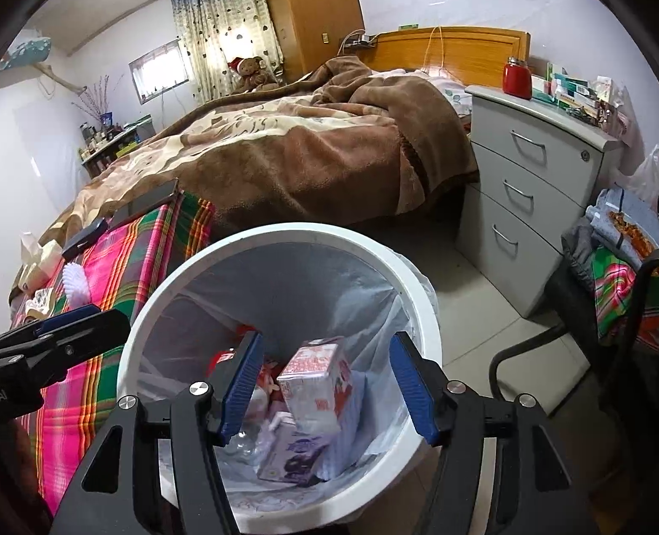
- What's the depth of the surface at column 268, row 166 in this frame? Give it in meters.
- ~0.575 meters
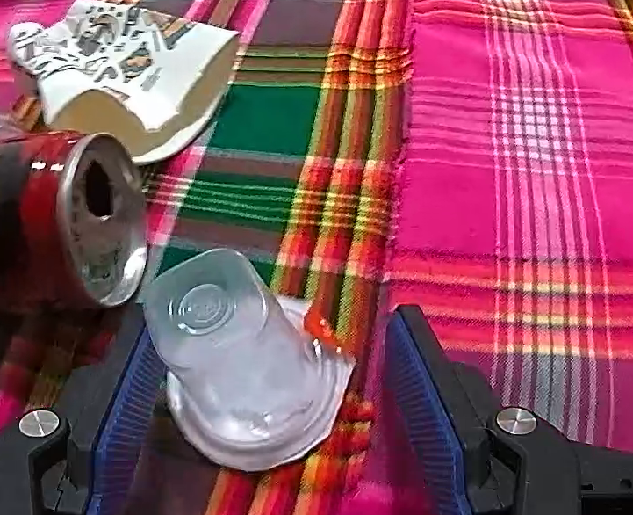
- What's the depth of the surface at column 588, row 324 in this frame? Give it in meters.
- ~0.133 meters
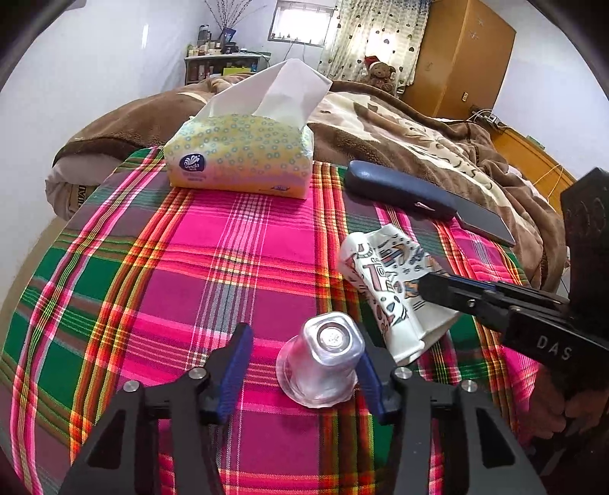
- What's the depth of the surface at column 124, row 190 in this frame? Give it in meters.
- ~0.185 meters
